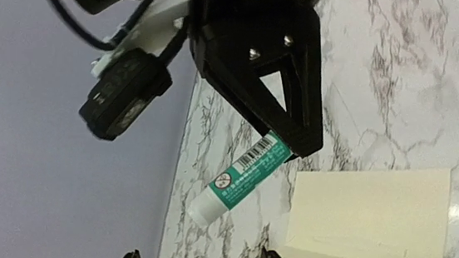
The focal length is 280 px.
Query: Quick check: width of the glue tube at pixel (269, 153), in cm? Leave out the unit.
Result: 1.7
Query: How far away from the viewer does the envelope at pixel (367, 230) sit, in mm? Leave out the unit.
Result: 271
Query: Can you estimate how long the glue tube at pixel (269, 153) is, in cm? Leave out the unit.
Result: 6.6
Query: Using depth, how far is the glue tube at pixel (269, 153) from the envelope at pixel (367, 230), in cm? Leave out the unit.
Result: 23.0
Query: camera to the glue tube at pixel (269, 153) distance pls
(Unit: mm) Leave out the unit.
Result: 150
